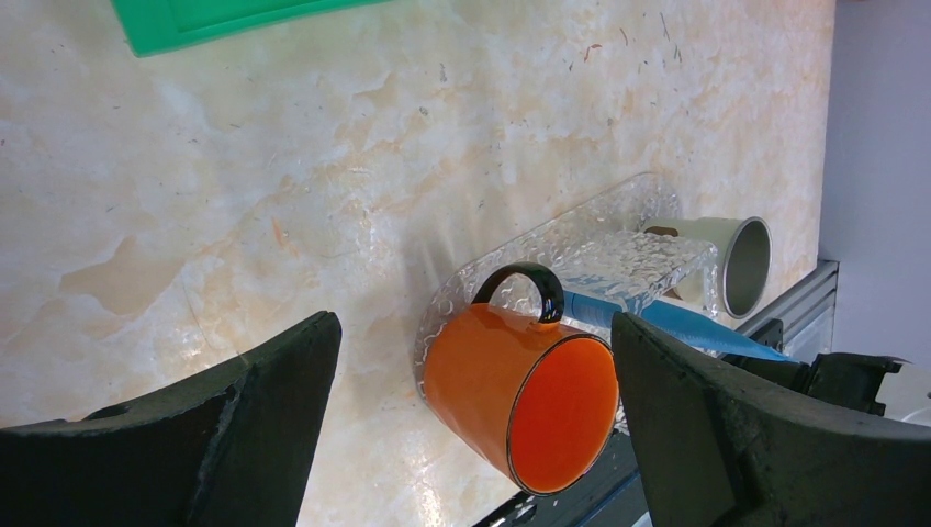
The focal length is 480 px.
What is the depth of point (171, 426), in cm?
6.7
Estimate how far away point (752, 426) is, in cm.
7.4
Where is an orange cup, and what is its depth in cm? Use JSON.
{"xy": [493, 354], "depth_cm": 24.6}
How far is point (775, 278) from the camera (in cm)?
60.3
